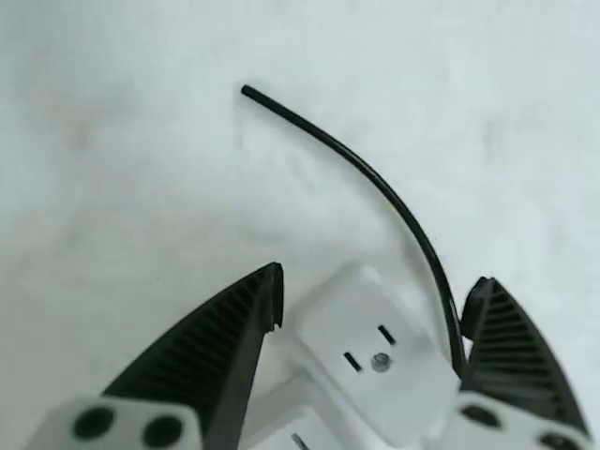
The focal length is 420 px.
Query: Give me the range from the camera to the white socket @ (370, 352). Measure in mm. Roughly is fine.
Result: 125 mm
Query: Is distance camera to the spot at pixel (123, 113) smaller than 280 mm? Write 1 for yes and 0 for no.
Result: 1
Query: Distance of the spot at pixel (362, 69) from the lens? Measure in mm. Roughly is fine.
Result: 135 mm
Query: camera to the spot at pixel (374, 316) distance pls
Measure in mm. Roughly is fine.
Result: 125 mm
